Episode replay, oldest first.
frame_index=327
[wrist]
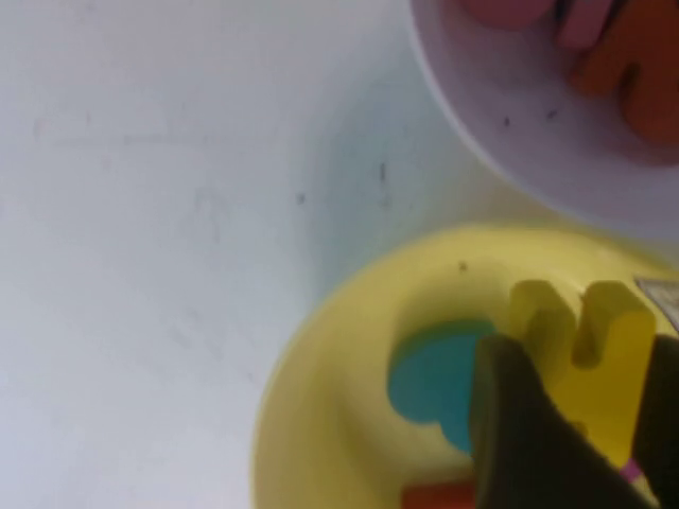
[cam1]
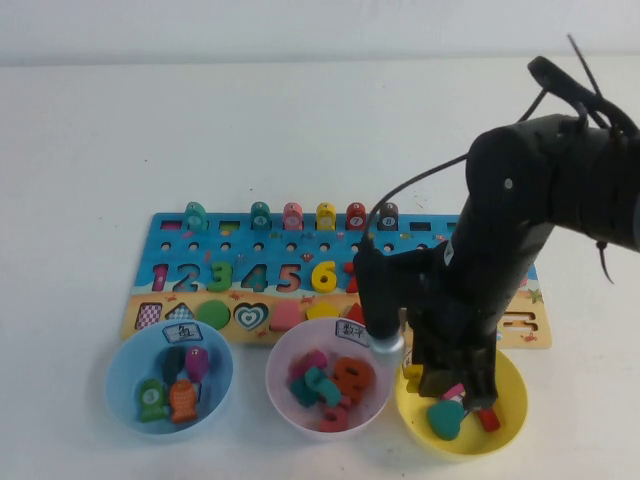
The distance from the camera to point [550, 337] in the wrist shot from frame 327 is 11.4 cm.
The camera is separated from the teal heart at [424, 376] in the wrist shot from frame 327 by 18.3 cm.
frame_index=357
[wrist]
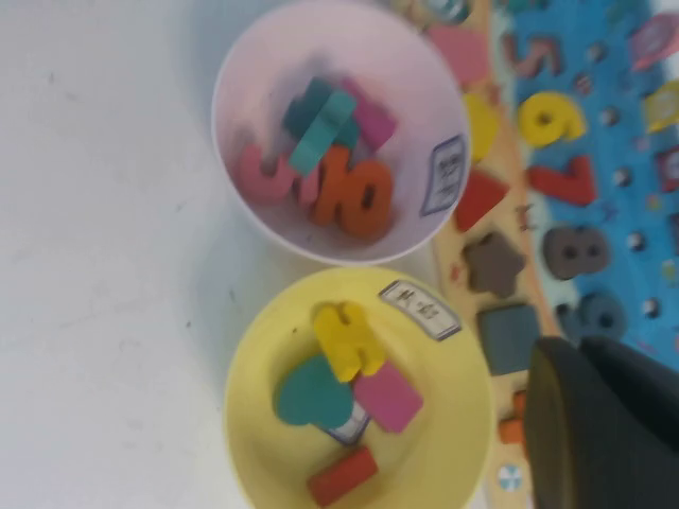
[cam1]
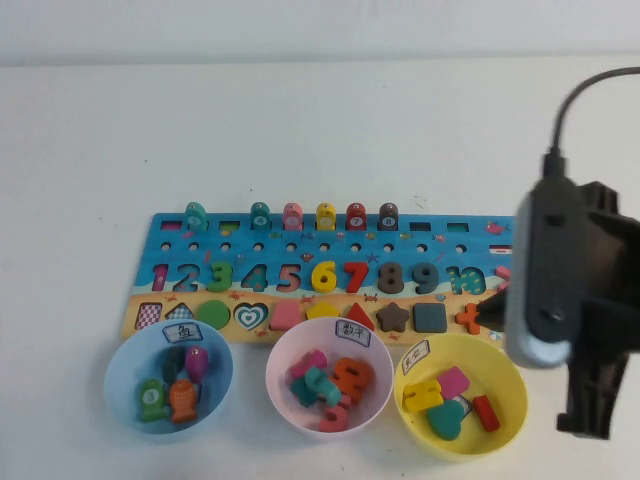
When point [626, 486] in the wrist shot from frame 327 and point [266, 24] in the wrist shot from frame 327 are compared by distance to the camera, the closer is point [626, 486] in the wrist shot from frame 327.
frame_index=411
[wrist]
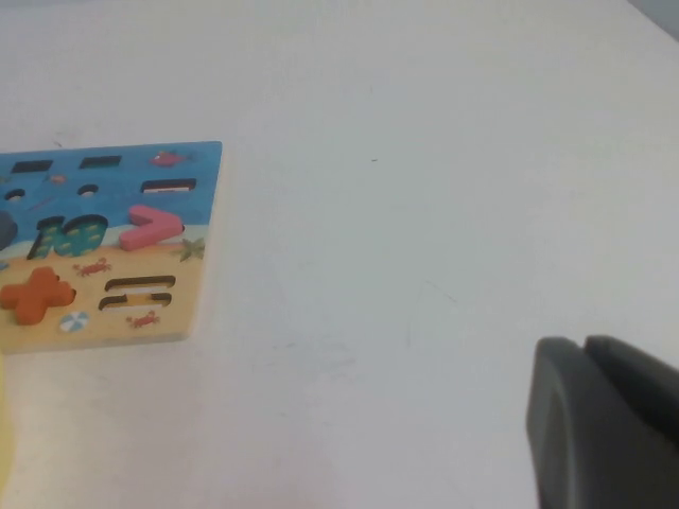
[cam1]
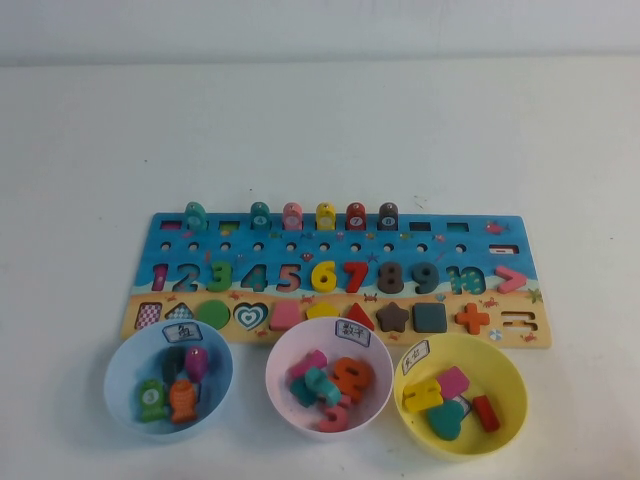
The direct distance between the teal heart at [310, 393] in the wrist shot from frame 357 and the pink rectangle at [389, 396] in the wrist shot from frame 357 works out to 4.0 cm.
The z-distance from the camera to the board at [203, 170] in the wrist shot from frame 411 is 41.5 cm.
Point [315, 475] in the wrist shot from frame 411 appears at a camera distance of 24.9 cm.
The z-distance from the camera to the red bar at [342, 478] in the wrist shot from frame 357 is 29.4 cm.
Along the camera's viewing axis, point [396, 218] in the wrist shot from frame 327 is 18.9 cm out.
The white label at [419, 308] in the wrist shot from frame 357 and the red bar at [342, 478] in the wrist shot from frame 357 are 8.6 cm apart.
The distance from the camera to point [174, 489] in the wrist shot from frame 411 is 24.8 cm.
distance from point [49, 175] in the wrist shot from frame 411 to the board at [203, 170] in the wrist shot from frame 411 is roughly 10.0 cm
